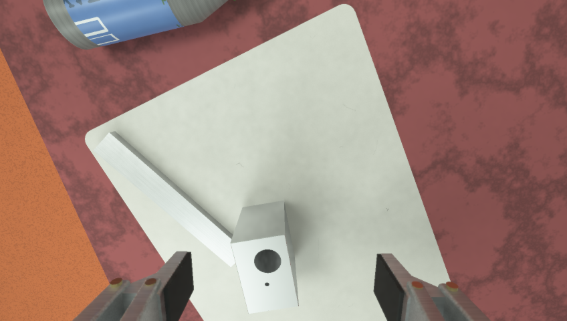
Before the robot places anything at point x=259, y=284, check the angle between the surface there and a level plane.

0°

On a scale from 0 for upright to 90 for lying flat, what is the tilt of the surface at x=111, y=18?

54°

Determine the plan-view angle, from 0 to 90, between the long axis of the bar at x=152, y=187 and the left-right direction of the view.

46°

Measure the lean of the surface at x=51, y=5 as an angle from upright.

87°

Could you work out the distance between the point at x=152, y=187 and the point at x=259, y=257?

5.2in

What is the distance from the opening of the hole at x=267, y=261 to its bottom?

1.3in

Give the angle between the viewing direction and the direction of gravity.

14°

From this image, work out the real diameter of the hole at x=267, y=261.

0.9in

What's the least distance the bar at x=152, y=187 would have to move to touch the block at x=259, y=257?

0.2in

